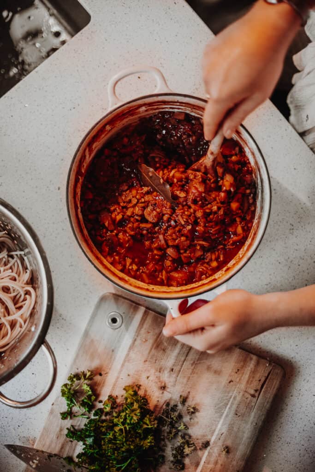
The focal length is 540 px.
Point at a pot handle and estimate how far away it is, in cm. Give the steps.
Location: (131, 72)
Edge pixels: (107, 90), (163, 75)
Apparent size = √((163 - 107)² + (90 - 75)²) = 58 px
True size ≈ 7.0 cm
Depth = focal length × true size / apparent size = 540 × 7.0 / 58 = 65.2 cm
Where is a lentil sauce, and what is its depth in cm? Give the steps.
Location: (152, 216)
Edge pixels: (89, 167), (247, 236)
Apparent size = √((247 - 89)² + (236 - 167)²) = 172 px
True size ≈ 21.3 cm
Depth = focal length × true size / apparent size = 540 × 21.3 / 172 = 66.9 cm
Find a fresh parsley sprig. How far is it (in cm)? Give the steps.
Location: (78, 395)
Edge pixels: (74, 417), (82, 370)
Apparent size = √((82 - 74)² + (417 - 370)²) = 48 px
True size ≈ 6.3 cm
Depth = focal length × true size / apparent size = 540 × 6.3 / 48 = 70.9 cm
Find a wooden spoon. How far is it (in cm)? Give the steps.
Location: (210, 156)
Edge pixels: (201, 172), (222, 131)
Apparent size = √((222 - 201)² + (172 - 131)²) = 46 px
True size ≈ 5.3 cm
Depth = focal length × true size / apparent size = 540 × 5.3 / 46 = 62.2 cm
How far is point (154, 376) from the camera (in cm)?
73.0
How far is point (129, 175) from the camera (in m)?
0.672
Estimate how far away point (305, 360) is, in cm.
74.3
